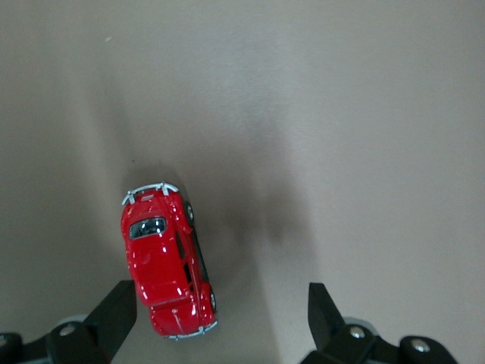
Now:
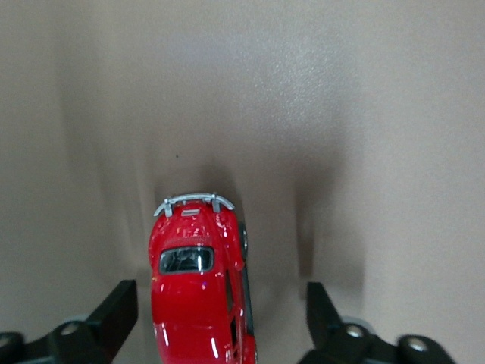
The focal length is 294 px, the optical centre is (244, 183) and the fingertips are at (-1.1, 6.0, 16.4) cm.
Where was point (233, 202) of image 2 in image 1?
[177, 186]
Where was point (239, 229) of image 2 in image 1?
[183, 205]
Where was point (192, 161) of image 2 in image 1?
[145, 163]
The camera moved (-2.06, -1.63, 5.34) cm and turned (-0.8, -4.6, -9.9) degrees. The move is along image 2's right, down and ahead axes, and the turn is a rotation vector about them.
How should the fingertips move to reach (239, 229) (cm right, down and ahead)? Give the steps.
Same point in image 1: (183, 205)
Lens distortion: small
Without the rotation = (183, 205) rotated by (0.8, 4.6, 9.9) degrees = (205, 192)
Shift in y = 192 - 229 = -37 px
Pixels from centre = 192 - 183 = 9 px
Depth = (focal length * move down - pixels from centre * move ahead) / shift = (294 * (-1.63) - 9 * 5.34) / (-37) = (-479.22 - 48.06) / (-37) = -527.28 / (-37) = 14.3 cm
Right of the camera = (x - centre x) * depth / focal length = (239 - 244) * 14.3 / 294 = -0.2 cm
Down from the camera = (y - centre y) * depth / focal length = (229 - 183) * 14.3 / 294 = 2.2 cm
From the fingertips = (right, down, depth) - fingertips = (-0.2, 2.2, 14.3) - (-1.1, 6.0, 16.4) = (0.9, -3.8, -2.1) cm
Between the fingers? no
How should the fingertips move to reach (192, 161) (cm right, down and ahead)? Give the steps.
Same point in image 1: (145, 163)
Lens distortion: small
Without the rotation = (145, 163) rotated by (0.8, 4.6, 9.9) degrees = (176, 145)
Shift in x = 176 - 192 = -16 px
Pixels from centre = 176 - 244 = -68 px
Depth = (focal length * move right - pixels from centre * move ahead) / shift = (294 * (-2.06) - (-68) * 5.34) / (-16) = (-605.64 - (-363.12)) / (-16) = -242.52 / (-16) = 15.2 cm
Right of the camera = (x - centre x) * depth / focal length = (192 - 244) * 15.2 / 294 = -2.7 cm
Down from the camera = (y - centre y) * depth / focal length = (161 - 183) * 15.2 / 294 = -1.1 cm
From the fingertips = (right, down, depth) - fingertips = (-2.7, -1.1, 15.2) - (-1.1, 6.0, 16.4) = (-1.6, -7.1, -1.2) cm
Between the fingers? no
